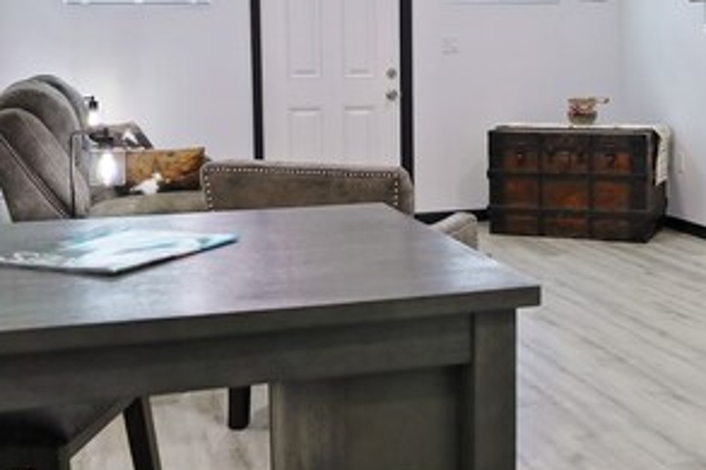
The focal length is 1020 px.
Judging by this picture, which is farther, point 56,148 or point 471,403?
point 56,148

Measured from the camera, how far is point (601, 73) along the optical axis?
7.00 m

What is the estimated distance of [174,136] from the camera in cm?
656

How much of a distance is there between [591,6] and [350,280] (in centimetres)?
604

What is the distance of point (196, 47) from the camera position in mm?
6481

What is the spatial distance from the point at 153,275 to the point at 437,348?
0.40m

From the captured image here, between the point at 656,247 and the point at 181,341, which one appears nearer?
the point at 181,341

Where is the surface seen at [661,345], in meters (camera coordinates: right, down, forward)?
(1.25, 0.45, 4.02)

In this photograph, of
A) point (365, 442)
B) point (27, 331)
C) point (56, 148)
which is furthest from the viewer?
point (56, 148)

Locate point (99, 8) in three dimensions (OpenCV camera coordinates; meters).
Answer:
(-1.51, -1.38, 6.35)

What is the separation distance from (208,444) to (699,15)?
421 centimetres

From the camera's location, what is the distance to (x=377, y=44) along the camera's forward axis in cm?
670

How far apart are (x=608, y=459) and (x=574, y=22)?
4.58m

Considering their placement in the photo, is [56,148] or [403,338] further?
[56,148]

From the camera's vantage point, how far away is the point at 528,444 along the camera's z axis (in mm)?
3088

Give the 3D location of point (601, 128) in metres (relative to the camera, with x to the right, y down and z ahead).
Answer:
(1.56, -0.66, 6.23)

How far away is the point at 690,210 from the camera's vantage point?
6325 mm

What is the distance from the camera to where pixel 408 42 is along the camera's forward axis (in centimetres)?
672

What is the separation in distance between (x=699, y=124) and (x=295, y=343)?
5418 millimetres

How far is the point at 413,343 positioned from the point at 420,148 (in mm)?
5613

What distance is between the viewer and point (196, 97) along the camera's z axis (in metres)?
6.54

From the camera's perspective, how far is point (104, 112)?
6472 mm

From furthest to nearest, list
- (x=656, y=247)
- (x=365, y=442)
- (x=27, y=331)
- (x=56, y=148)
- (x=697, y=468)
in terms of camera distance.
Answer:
(x=656, y=247)
(x=56, y=148)
(x=697, y=468)
(x=365, y=442)
(x=27, y=331)
